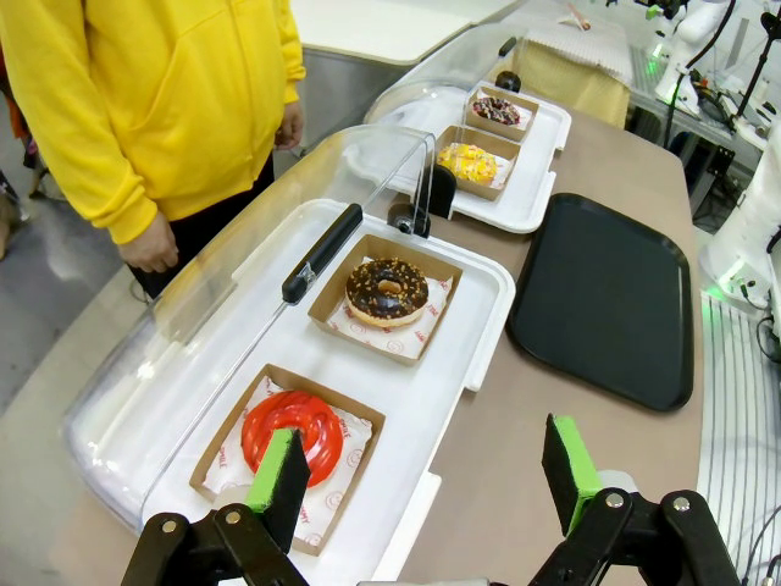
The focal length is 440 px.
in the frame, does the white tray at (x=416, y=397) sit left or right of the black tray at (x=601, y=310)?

left

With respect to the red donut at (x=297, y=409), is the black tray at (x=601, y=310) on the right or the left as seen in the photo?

right

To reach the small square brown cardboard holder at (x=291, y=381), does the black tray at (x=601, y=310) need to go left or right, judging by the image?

left

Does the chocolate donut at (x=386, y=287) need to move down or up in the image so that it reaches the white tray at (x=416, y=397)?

down

